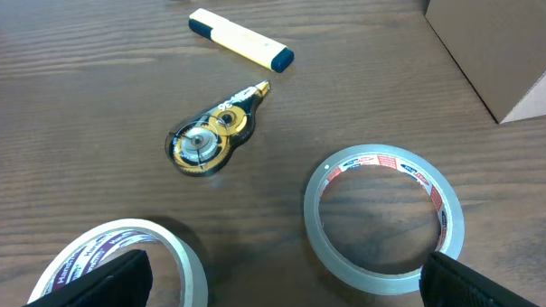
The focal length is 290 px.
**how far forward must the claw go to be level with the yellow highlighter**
20.5 cm

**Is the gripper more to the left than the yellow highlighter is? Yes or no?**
no

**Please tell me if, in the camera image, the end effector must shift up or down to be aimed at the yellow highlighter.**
up

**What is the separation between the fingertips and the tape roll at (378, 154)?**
13.0 cm

